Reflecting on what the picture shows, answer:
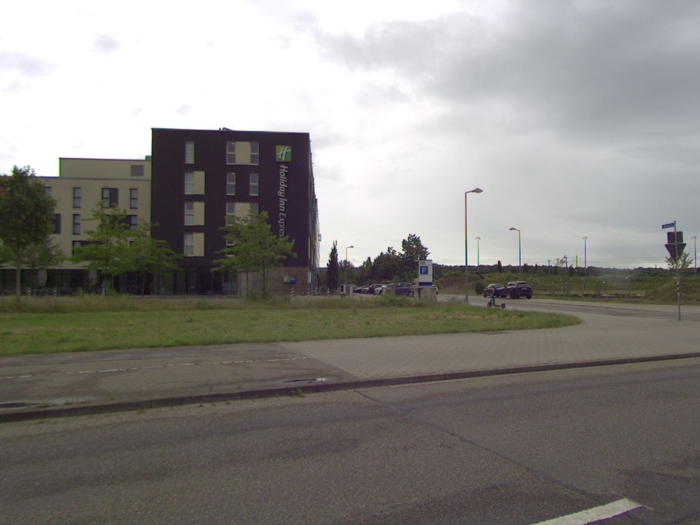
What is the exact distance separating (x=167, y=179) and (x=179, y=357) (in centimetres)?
4704

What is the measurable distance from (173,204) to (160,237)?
8291 millimetres

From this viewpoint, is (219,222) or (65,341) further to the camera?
(219,222)

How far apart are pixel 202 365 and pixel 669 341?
927cm

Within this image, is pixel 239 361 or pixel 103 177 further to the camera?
pixel 103 177

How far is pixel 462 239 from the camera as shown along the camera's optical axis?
32.7 meters

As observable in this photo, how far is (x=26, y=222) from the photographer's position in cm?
2183

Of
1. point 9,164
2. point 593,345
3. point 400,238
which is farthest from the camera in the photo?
point 400,238

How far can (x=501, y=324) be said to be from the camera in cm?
1328

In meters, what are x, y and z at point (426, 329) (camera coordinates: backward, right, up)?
(-12.21, 1.88, -1.58)

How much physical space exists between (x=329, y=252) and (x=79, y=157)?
32.4m

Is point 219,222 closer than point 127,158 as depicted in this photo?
Yes

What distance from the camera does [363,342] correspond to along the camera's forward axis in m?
9.61

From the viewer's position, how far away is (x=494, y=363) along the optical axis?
7780 mm

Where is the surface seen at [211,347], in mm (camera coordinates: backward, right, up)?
(-9352, -2553, -1506)

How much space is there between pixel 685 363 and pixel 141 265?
42291mm

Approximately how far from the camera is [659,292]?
37.4 m

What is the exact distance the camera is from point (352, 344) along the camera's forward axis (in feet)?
31.5

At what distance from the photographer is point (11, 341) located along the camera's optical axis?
10450mm

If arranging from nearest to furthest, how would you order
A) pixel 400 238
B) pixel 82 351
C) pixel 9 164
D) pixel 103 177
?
pixel 82 351 → pixel 9 164 → pixel 400 238 → pixel 103 177

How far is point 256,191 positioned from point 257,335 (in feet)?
138

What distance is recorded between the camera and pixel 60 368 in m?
7.21

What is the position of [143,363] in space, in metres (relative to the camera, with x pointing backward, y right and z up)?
(-7.51, -3.04, -1.43)
